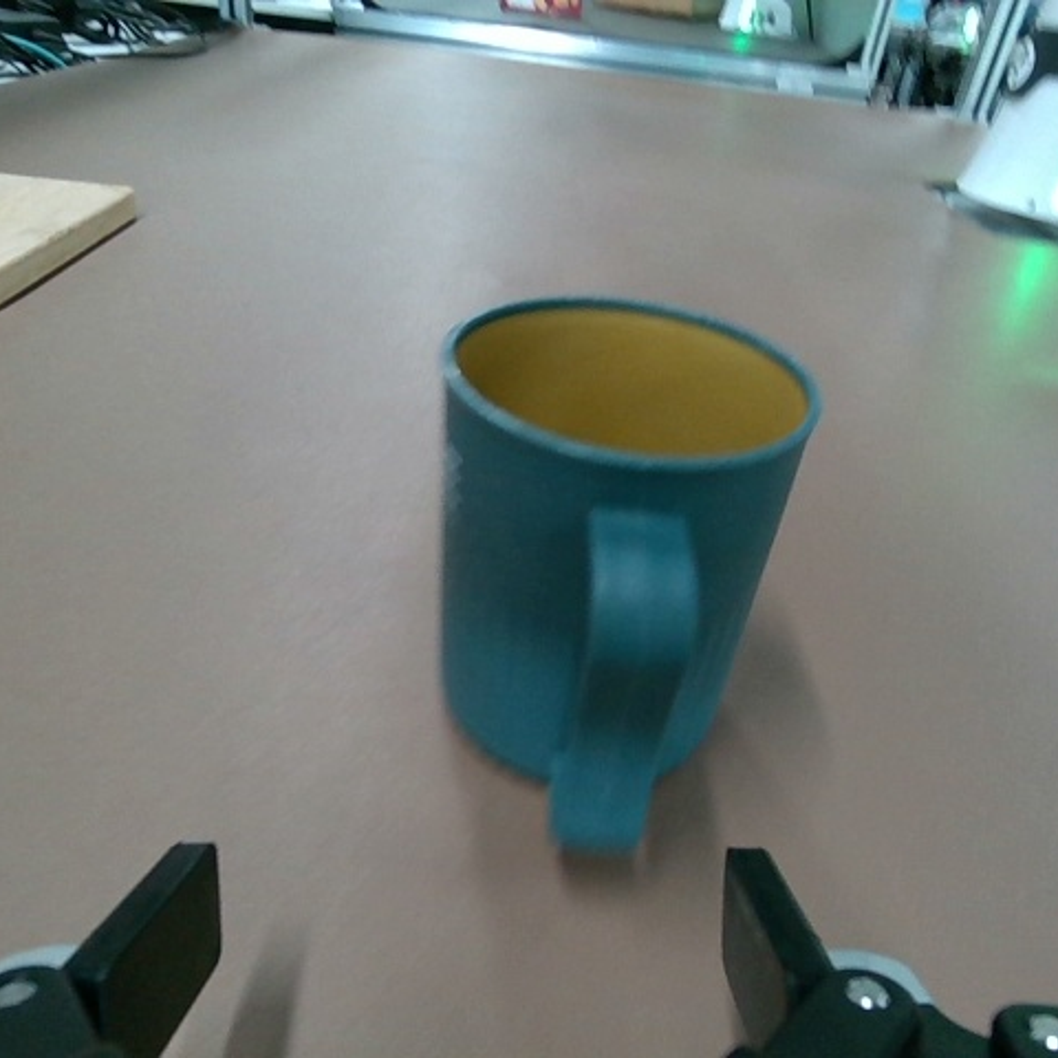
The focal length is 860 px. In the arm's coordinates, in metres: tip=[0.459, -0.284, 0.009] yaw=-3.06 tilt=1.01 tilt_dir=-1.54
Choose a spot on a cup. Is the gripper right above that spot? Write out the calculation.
Cup: pixel (627, 435)
Going straight down, the gripper lands at: (471, 922)
Gap right in the image ~ 0.033 m
Gap up in the image ~ 0.103 m
Image right, in the arm's axes = (cos(yaw), sin(yaw)) = (cos(-3.06), sin(-3.06)) = (-0.997, -0.082)
Image up, in the arm's axes = (-sin(yaw), cos(yaw)) = (0.082, -0.997)
Move = gap right * image right + gap up * image up = 0.033 * (-0.997, -0.082) + 0.103 * (0.082, -0.997) = (-0.024, -0.105) m
Target = tip + move = (0.459, -0.284) + (-0.024, -0.105) = (0.435, -0.389) m
Length of the move = sqrt((-0.024)**2 + (-0.105)**2) = 0.108 m
Lined up (within 0.02 m)? 0.108 >= 0.02, so no
